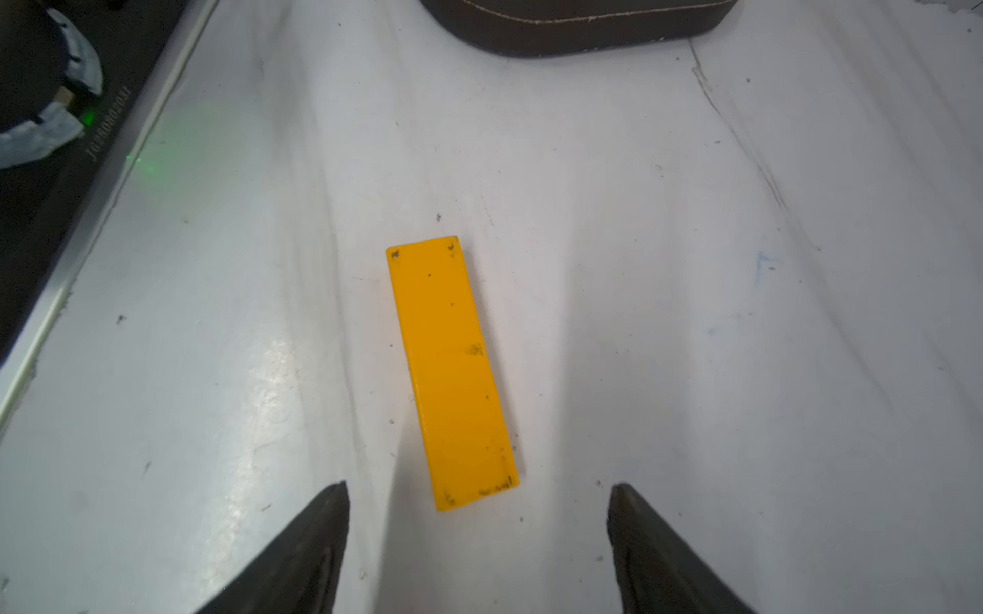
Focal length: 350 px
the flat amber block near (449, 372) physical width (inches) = 1.1
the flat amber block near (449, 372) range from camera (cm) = 12.2
